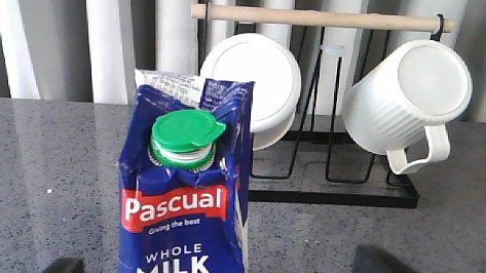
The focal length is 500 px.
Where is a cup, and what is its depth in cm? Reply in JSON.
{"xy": [403, 104], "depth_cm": 41.6}
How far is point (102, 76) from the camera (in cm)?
64.6
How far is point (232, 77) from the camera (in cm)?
42.1
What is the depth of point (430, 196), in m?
0.54
